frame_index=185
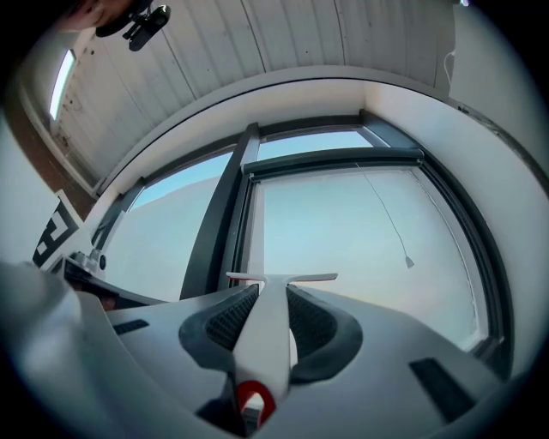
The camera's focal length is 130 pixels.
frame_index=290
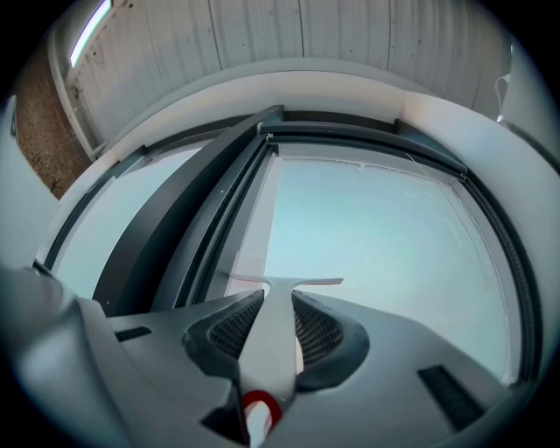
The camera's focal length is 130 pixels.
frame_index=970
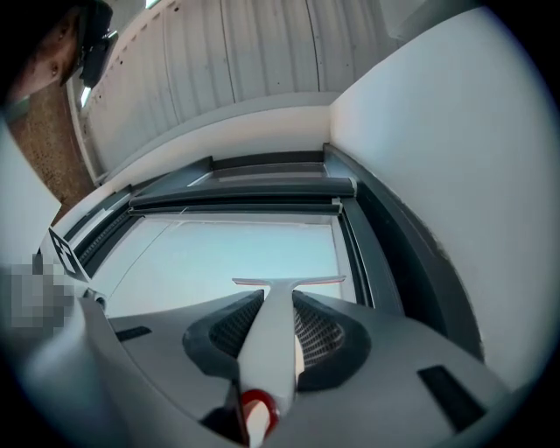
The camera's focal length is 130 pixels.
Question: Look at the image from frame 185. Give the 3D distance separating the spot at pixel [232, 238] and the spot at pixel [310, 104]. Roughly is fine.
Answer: About 113 centimetres.

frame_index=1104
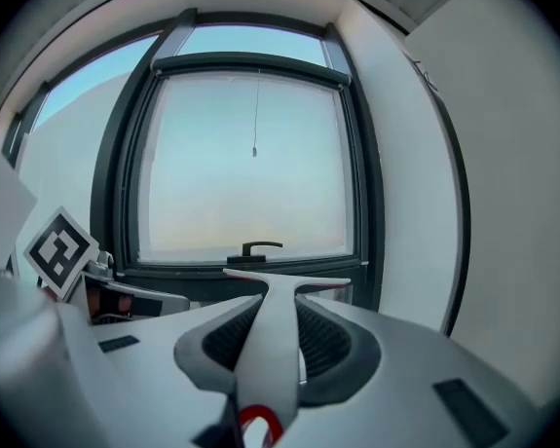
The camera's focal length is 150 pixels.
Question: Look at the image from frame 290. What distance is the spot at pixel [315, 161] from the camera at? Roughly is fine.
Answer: About 39 centimetres.

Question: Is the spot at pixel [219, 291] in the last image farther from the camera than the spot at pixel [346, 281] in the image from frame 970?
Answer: Yep.

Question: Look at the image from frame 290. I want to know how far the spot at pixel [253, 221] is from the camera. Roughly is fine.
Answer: About 25 centimetres.

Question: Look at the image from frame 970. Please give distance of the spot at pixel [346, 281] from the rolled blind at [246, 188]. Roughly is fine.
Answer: About 25 centimetres.

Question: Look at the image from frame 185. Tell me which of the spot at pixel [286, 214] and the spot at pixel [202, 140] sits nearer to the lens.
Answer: The spot at pixel [286, 214].

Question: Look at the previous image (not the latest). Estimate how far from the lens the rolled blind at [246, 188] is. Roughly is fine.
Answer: About 27 centimetres.

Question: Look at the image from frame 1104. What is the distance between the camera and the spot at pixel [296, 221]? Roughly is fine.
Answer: About 51 centimetres.

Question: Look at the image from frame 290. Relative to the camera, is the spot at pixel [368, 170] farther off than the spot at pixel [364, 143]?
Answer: Yep.

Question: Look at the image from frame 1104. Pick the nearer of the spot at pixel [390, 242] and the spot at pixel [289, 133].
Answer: The spot at pixel [390, 242].

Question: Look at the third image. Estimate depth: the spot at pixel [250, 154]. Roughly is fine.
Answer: About 91 centimetres.

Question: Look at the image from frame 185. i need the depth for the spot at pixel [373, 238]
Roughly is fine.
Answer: About 34 centimetres.

